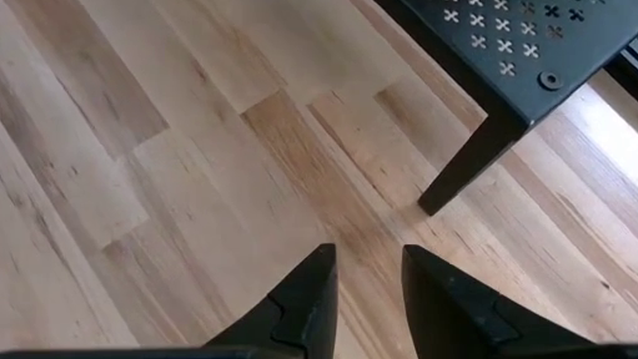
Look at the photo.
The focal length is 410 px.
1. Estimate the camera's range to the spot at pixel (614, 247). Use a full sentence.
The camera sees the spot at pixel (614, 247) at a depth of 280 mm.
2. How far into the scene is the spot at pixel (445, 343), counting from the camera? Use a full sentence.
From the lens, the spot at pixel (445, 343) is about 74 mm away.
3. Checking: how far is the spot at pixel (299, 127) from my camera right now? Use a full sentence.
The distance between the lens and the spot at pixel (299, 127) is 298 mm.
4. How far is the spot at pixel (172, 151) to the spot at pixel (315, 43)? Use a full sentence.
The real-world distance between the spot at pixel (172, 151) and the spot at pixel (315, 43) is approximately 139 mm.
